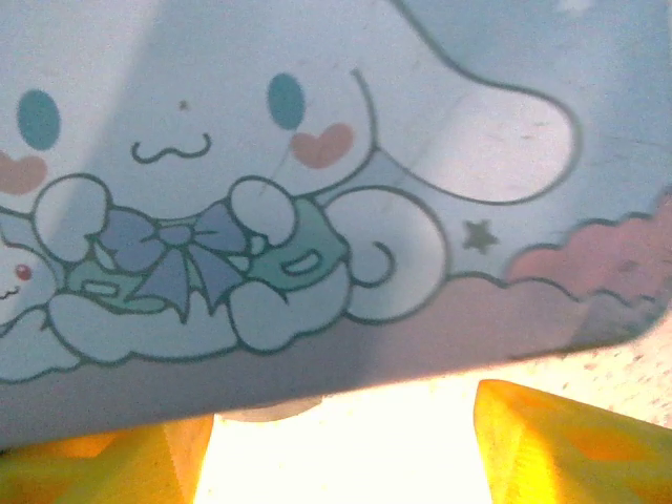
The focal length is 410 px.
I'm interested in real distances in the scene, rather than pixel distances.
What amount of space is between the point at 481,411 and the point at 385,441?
0.208ft

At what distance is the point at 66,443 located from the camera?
0.064 metres

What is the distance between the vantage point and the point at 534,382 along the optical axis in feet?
0.492

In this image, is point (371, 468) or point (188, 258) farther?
point (371, 468)

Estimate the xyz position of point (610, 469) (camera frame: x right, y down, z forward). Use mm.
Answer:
(39, 31, 57)

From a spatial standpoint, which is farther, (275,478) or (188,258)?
(275,478)

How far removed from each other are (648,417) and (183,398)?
0.180m

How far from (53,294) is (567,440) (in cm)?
8.0

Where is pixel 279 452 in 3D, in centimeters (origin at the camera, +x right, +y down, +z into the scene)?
(-1.9, 6.8, 13.8)

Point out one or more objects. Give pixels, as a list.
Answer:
- tin [315,190]

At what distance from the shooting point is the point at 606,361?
15.4 centimetres

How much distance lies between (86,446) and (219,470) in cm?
8.4

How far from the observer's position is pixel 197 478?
0.088 meters

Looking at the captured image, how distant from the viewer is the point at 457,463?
5.80 inches

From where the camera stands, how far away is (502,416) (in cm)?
7.9

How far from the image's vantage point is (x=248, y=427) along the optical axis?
0.450ft

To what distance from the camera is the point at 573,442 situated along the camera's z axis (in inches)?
2.65

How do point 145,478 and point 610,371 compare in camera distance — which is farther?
point 610,371
